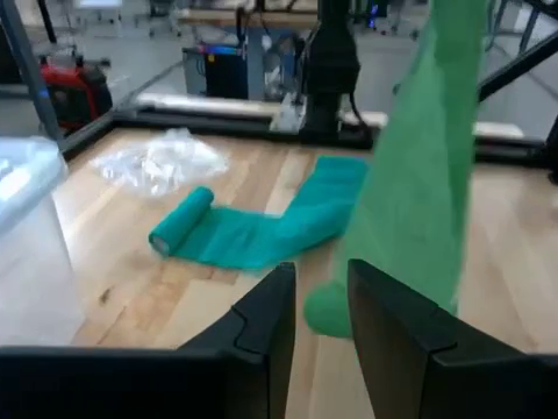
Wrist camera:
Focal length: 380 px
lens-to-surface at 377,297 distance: 79 mm.
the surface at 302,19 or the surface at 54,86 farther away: The surface at 54,86.
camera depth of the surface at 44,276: 276 mm.
